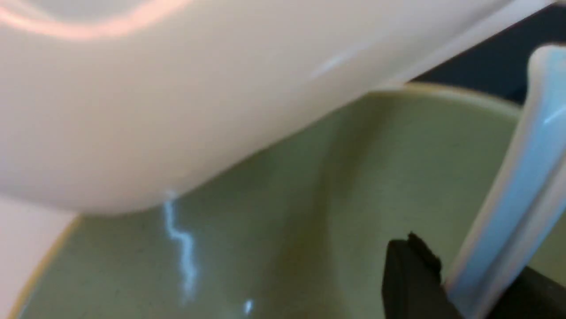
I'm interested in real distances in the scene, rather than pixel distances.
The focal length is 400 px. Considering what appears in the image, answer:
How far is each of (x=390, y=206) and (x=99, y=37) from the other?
0.16m

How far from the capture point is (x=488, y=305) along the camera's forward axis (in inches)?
3.60

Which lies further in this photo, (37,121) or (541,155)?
(37,121)

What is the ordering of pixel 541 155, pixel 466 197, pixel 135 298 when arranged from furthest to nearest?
pixel 135 298, pixel 466 197, pixel 541 155

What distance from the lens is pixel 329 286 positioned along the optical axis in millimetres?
181

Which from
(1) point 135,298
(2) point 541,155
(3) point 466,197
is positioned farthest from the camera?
(1) point 135,298

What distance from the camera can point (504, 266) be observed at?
0.306ft

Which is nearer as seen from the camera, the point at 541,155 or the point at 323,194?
the point at 541,155

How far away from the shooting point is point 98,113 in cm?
19.8

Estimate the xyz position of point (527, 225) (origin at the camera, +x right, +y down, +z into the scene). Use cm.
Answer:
(6.2, 1.5, 10.6)

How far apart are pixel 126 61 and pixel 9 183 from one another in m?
0.09

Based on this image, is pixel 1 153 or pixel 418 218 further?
pixel 1 153

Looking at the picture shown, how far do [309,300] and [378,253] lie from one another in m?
0.04

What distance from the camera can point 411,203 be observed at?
0.499ft

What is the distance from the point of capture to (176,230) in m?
0.18

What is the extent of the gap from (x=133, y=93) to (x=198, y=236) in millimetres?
79

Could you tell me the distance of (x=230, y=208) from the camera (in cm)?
18.1

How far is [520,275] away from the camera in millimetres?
90

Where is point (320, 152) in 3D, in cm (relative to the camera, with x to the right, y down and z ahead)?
(1.2, -0.6, 16.4)

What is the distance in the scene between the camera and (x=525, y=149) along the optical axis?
10.5 centimetres

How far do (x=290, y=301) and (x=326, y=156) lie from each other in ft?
0.24

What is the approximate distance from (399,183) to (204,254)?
0.09 metres

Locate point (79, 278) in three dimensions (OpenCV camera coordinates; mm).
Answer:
(-80, 42, 152)
